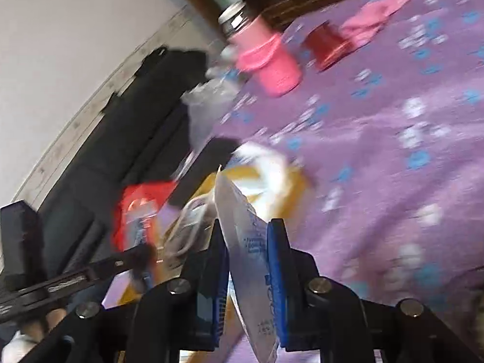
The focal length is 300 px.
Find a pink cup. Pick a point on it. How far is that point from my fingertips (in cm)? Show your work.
Where the fingertips would meet: at (251, 232), depth ≈ 12.9 cm
Pink cup: at (278, 73), depth ≈ 52.6 cm
Forward = object depth − fingertip depth = 52.6 − 12.9 = 39.7 cm
Right of the fingertips ≈ 5.3 cm
Down from the fingertips ≈ -17.5 cm
Straight-line distance = √(forward² + right² + down²) = √(39.7² + 5.3² + (-17.5)²) = 43.7 cm
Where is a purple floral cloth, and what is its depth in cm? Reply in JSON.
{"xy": [415, 156], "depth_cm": 27.3}
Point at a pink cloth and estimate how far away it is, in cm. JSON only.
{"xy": [364, 24], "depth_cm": 48.6}
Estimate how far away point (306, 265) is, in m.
0.096
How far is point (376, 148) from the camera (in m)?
0.315
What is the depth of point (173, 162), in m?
1.316
